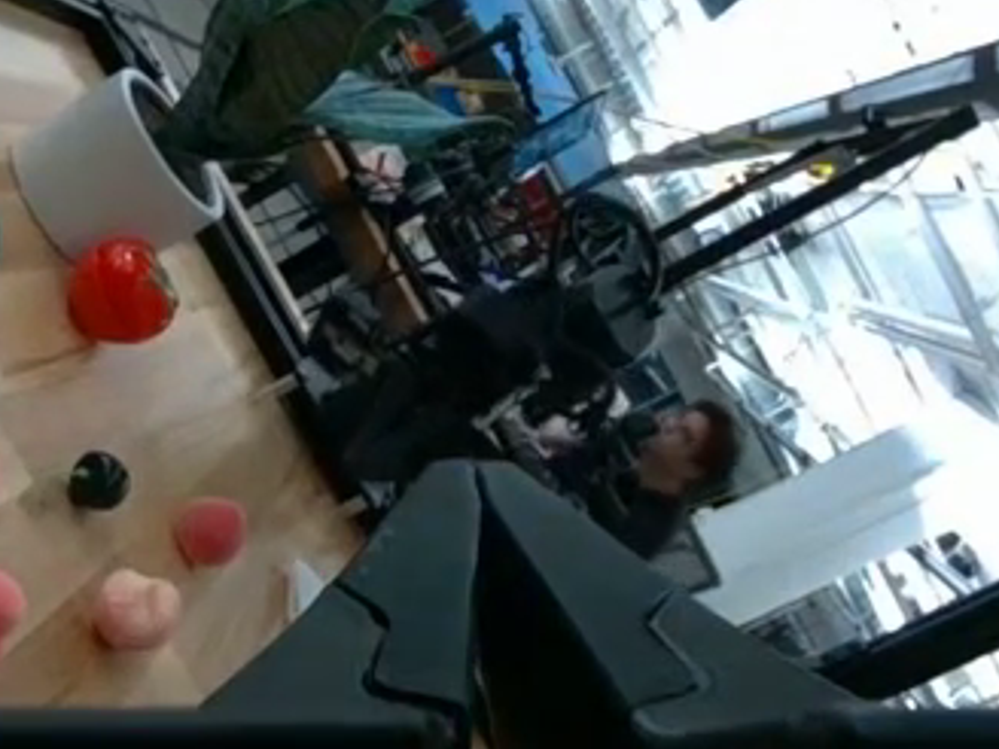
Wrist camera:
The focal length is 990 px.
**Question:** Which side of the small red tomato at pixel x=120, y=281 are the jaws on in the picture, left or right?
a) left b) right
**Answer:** b)

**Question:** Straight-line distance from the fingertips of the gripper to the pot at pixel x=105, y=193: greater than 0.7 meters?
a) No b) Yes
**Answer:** a)

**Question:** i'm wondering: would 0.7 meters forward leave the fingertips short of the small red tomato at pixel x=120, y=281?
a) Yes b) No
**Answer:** b)

